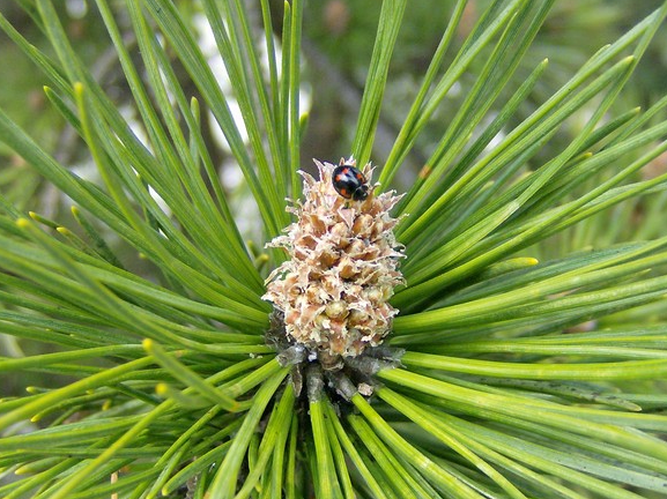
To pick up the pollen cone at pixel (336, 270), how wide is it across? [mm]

15 mm

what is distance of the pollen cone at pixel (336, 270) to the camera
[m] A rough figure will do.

0.13 m

